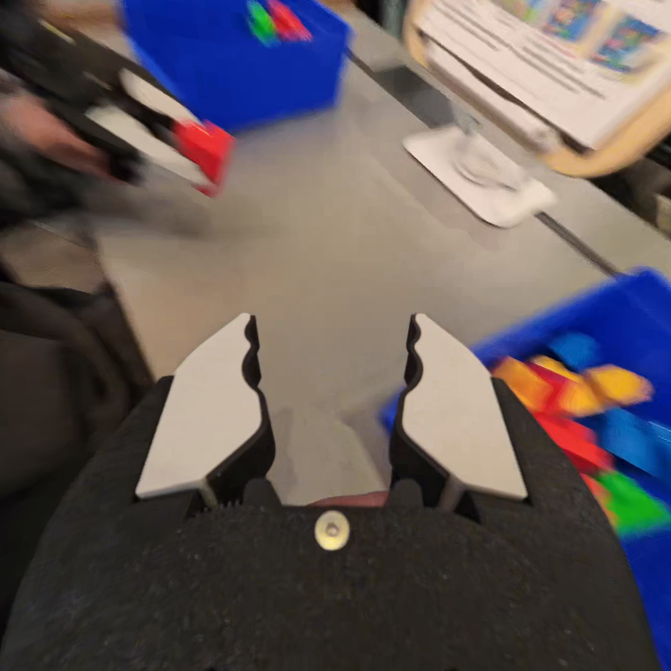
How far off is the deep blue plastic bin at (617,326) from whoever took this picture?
12.0 inches

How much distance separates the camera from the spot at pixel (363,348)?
12.3 inches

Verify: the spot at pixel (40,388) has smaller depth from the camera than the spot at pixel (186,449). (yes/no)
no

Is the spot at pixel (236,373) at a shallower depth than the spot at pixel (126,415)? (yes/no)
yes

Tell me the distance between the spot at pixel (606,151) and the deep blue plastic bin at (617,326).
7.1 inches

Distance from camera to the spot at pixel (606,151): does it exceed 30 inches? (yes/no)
no

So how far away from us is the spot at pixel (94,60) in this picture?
9.6 inches

